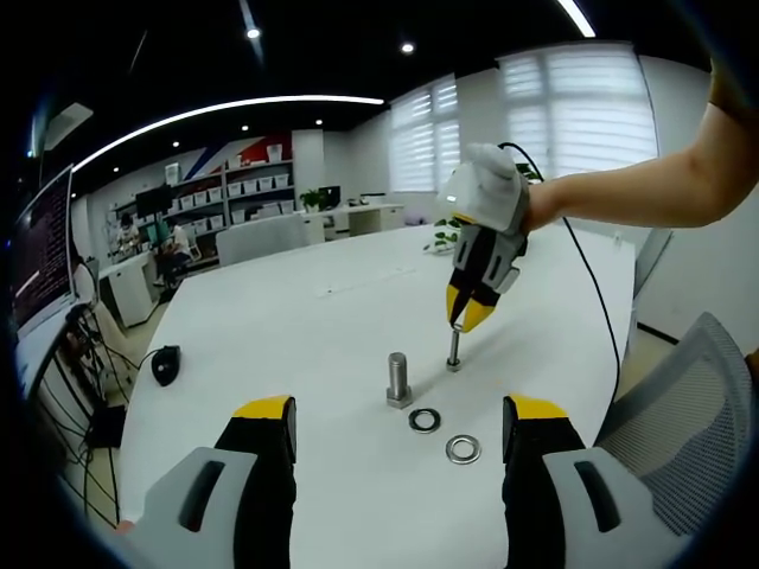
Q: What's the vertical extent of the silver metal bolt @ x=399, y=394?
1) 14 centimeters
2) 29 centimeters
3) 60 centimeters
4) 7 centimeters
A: 4
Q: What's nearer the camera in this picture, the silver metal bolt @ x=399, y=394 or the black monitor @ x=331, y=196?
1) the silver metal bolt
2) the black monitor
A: 1
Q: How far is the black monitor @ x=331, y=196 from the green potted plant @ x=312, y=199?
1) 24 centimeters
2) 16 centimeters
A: 1
